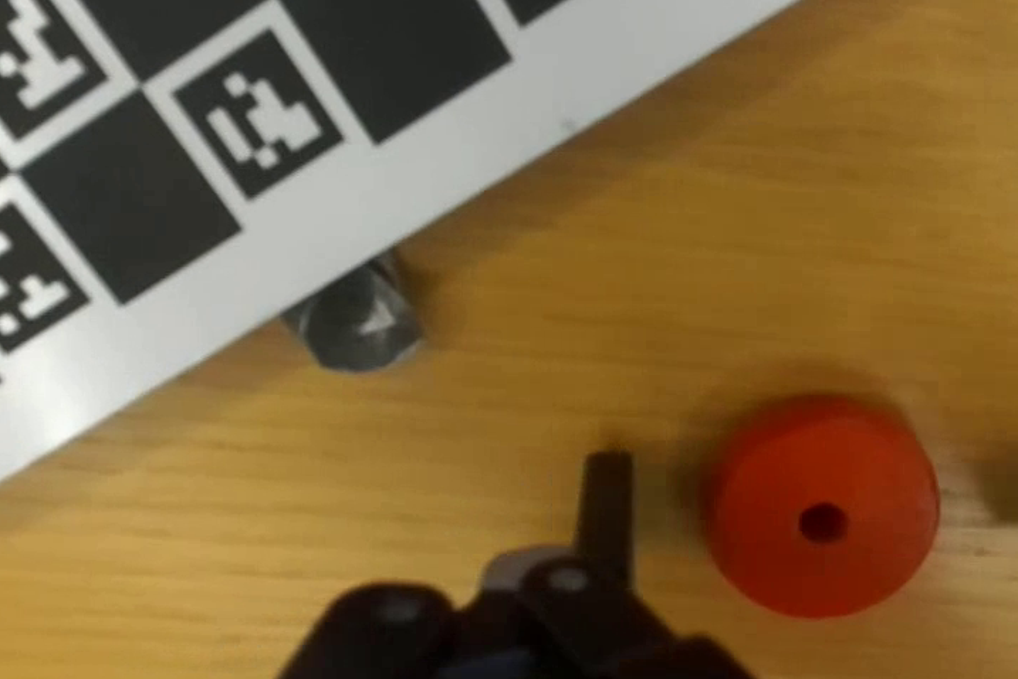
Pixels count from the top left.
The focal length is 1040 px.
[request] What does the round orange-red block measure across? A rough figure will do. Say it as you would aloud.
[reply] Four centimetres.
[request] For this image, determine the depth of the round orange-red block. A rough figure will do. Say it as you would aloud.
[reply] Sixteen centimetres.
